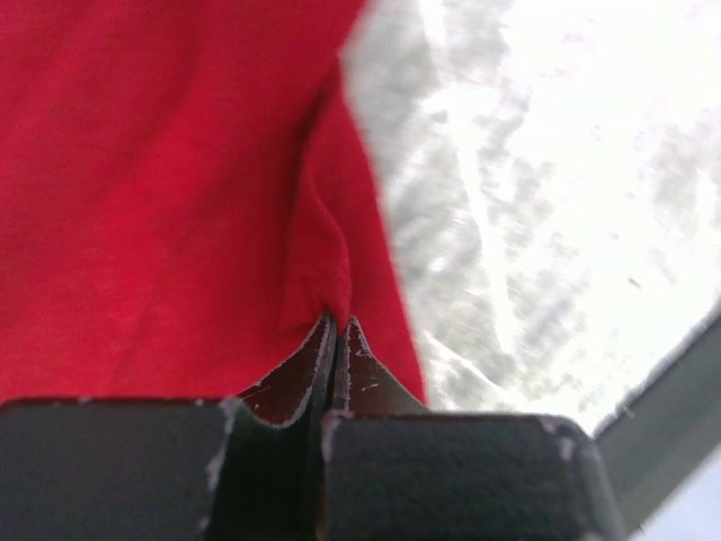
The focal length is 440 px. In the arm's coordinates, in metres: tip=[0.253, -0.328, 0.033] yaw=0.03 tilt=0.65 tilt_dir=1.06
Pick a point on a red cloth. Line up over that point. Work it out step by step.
Red cloth: at (188, 211)
Going straight down, the gripper lands at: (324, 304)
Gap right in the picture ≈ -0.044 m
Gap up in the picture ≈ 0.038 m
Picture right, in the arm's axes = (cos(yaw), sin(yaw)) = (cos(0.03), sin(0.03)) = (1.000, 0.030)
Picture up, in the arm's axes = (-sin(yaw), cos(yaw)) = (-0.030, 1.000)
Move = gap right · picture right + gap up · picture up = -0.044 · (1.000, 0.030) + 0.038 · (-0.030, 1.000) = (-0.045, 0.037) m
Target = tip + move = (0.253, -0.328) + (-0.045, 0.037) = (0.208, -0.291) m
Length of the move = √((-0.045)² + 0.037²) = 0.058 m
Lined up to begin with (within 0.02 m)? 0.058 ≥ 0.02, so no
